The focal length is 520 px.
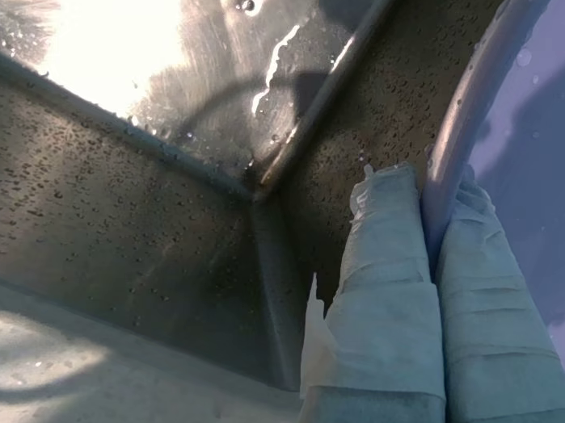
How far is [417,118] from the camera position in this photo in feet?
0.828

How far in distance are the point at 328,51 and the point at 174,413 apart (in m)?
0.283

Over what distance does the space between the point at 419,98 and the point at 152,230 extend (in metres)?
0.156

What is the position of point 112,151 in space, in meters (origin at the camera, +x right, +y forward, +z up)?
(-0.106, 0.357, 0.038)

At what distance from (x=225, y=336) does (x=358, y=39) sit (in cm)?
25.5

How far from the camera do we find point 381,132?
0.939 ft

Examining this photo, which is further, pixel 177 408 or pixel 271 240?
pixel 271 240

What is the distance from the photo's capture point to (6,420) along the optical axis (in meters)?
0.194

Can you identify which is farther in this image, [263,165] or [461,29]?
[263,165]

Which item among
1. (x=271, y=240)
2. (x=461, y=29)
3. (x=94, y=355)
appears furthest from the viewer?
(x=271, y=240)

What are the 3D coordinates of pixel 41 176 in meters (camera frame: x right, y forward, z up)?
(-0.116, 0.278, 0.017)

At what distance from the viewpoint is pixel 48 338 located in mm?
193

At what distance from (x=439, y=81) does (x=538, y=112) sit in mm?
122

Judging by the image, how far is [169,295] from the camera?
23.9 centimetres

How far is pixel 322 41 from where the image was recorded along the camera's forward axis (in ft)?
1.276

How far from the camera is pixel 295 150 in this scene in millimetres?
410

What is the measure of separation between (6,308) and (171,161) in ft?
0.727

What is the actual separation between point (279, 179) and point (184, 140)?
75 mm

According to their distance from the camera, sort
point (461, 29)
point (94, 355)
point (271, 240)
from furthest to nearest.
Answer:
point (271, 240) > point (461, 29) > point (94, 355)

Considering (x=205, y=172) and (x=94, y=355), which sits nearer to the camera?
(x=94, y=355)

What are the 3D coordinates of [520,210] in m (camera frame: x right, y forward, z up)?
(0.072, 0.148, 0.000)

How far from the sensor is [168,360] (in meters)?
0.203

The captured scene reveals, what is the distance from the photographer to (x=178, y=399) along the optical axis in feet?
0.662
